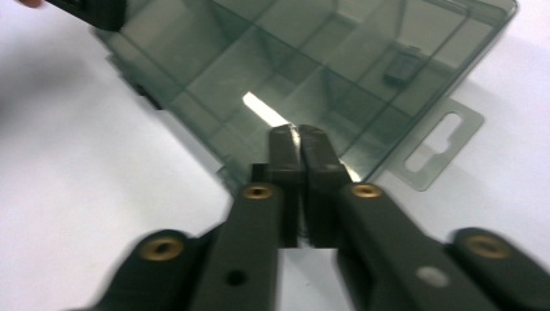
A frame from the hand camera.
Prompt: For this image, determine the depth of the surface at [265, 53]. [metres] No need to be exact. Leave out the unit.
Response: 0.17

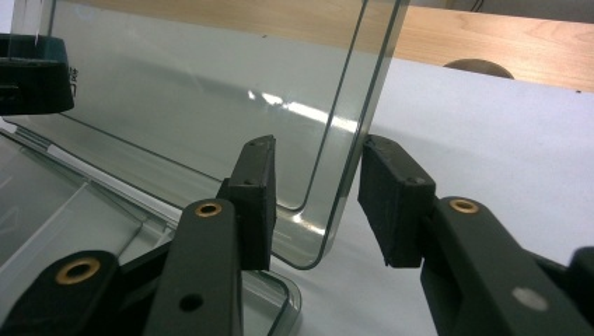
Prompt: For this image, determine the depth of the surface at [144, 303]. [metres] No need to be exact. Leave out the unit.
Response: 0.06

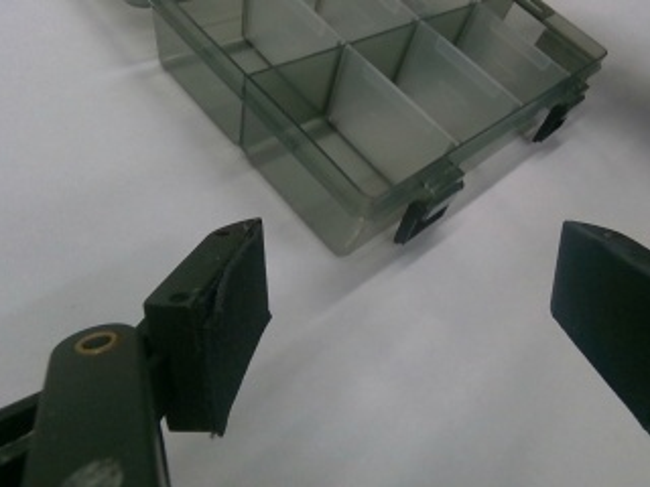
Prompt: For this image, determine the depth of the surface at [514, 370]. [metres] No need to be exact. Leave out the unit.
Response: 0.16

